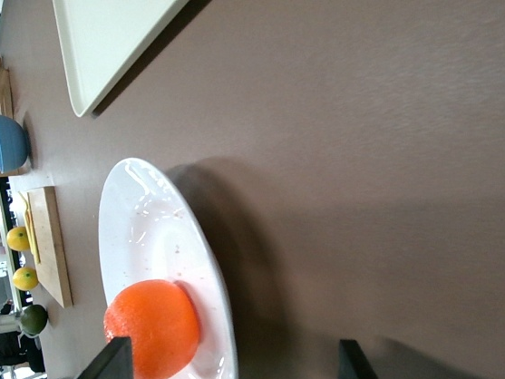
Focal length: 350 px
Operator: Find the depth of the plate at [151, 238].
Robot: 306 mm
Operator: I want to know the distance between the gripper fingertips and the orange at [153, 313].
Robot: 101 mm
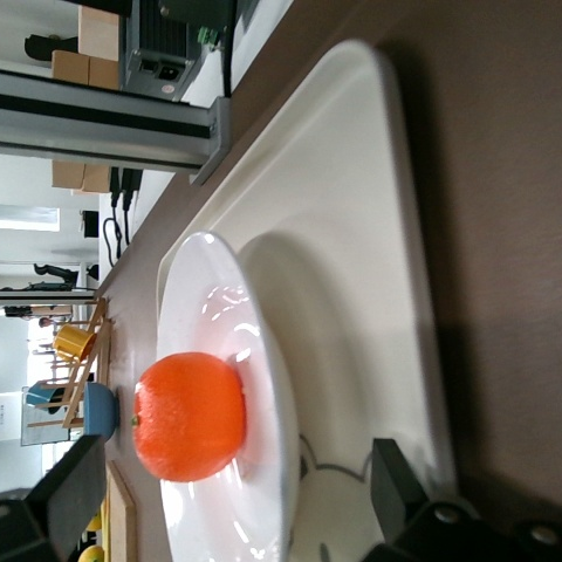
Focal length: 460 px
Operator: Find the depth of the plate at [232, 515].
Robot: 278 mm
